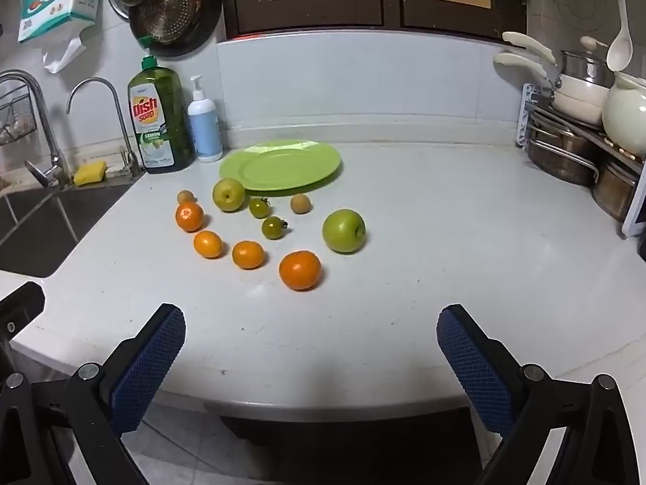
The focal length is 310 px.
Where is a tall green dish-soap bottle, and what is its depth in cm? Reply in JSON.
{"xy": [158, 110], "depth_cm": 53.2}
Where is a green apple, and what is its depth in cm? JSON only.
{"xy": [344, 228], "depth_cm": 33.8}
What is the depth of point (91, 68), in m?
0.583
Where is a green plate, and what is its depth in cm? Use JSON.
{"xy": [271, 165], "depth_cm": 58.5}
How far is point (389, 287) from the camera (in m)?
0.309
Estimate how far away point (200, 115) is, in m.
0.571
